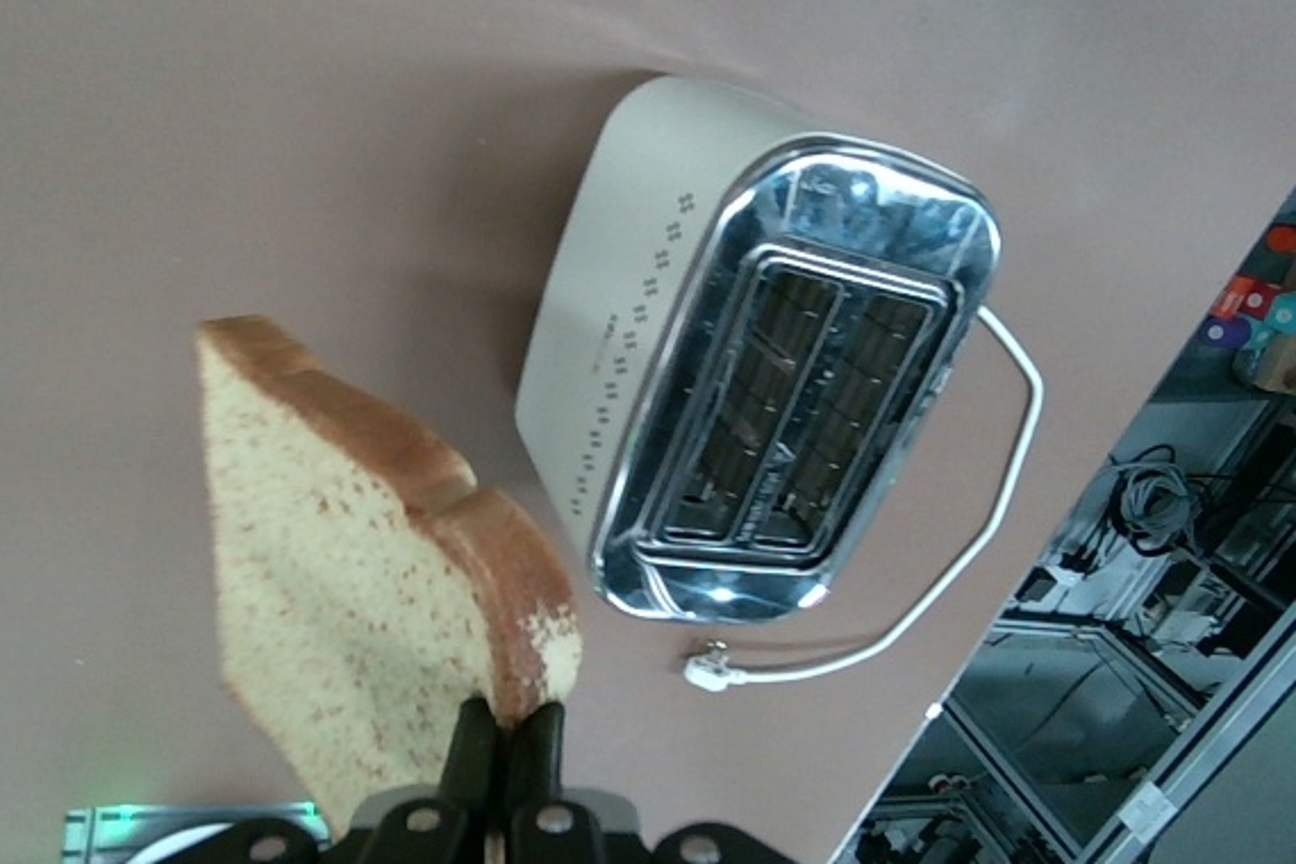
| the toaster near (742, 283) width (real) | 0.21 m |
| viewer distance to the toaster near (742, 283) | 0.37 m |
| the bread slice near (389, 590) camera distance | 0.16 m |
